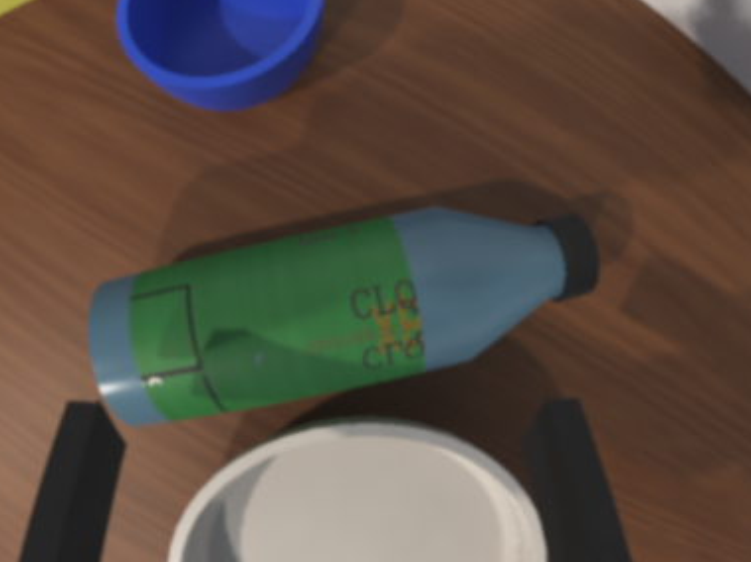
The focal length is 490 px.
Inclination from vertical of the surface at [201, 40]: 90°
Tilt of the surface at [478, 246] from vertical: 55°
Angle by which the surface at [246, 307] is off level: 17°
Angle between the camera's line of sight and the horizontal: 85°
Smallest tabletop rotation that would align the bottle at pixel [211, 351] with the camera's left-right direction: 12°
